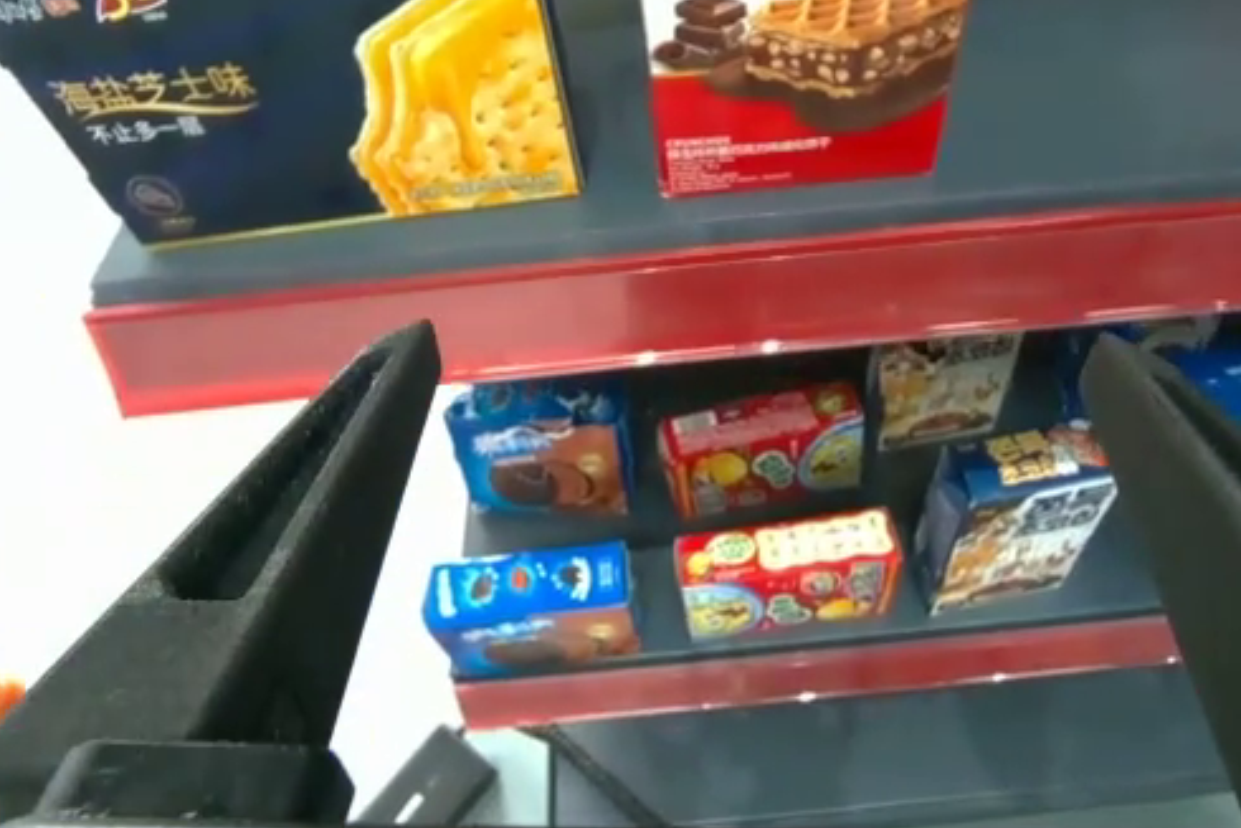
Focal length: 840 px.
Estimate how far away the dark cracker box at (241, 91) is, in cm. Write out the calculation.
Physical span ~ 15.8 cm
Opposite edges: (29, 91), (563, 91)
Span in pixels = 563 - 29 = 534 px
Depth = focal length * physical span / span in pixels = 840 * 15.8 / 534 = 24.9 cm
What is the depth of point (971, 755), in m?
0.897
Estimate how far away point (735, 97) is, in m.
0.259
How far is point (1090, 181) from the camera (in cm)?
28.8
